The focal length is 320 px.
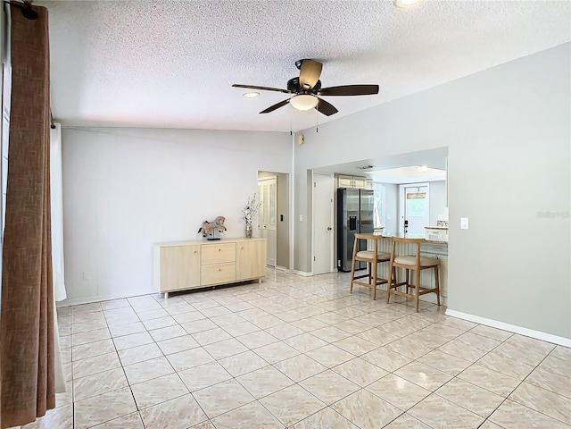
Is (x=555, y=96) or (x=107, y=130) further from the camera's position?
(x=107, y=130)

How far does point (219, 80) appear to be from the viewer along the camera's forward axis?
315 cm

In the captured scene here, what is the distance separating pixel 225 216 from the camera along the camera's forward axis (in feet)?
18.8

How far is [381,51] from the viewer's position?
9.11ft

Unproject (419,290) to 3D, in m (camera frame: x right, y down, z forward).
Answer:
(1.81, 1.02, 4.37)

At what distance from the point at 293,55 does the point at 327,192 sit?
13.1 feet

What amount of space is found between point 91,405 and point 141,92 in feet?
8.86

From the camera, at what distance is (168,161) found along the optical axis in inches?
202

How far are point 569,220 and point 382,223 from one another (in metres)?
7.31

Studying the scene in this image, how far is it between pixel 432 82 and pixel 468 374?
3052 millimetres

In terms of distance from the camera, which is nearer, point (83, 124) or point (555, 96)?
point (555, 96)

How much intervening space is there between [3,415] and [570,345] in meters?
4.18

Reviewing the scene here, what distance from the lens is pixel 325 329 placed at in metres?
3.47

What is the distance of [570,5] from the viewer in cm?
227

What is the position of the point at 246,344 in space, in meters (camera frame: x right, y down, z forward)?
(-0.37, 1.24, 3.08)

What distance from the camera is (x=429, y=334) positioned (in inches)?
131

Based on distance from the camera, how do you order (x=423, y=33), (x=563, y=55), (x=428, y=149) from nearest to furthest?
1. (x=423, y=33)
2. (x=563, y=55)
3. (x=428, y=149)

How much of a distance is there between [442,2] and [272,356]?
2952 millimetres

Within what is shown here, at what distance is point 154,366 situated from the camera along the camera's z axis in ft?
8.72

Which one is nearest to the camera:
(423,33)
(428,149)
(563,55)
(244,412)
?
(244,412)

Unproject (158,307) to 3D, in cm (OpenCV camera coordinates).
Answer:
(-169, 124, 431)

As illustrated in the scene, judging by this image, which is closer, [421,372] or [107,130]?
[421,372]

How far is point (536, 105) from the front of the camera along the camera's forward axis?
321 cm
